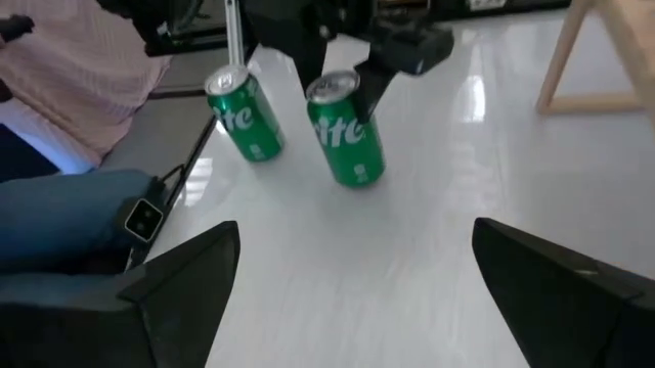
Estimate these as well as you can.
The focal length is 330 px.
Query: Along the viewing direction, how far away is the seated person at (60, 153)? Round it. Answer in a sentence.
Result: Seen from the camera, the seated person at (60, 153) lies at a depth of 163 cm.
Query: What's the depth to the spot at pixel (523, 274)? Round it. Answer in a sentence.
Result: From the viewpoint of this photo, the spot at pixel (523, 274) is 8 cm away.
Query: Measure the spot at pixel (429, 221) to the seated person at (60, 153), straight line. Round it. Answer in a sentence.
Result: The seated person at (60, 153) lies at a distance from the spot at pixel (429, 221) of about 191 cm.
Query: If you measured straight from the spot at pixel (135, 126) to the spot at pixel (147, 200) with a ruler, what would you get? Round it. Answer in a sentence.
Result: The distance separating the spot at pixel (135, 126) and the spot at pixel (147, 200) is roughly 188 cm.
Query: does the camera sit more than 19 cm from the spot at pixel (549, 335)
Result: No.
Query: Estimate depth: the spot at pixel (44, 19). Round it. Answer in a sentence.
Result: The scene depth at the spot at pixel (44, 19) is 148 cm.
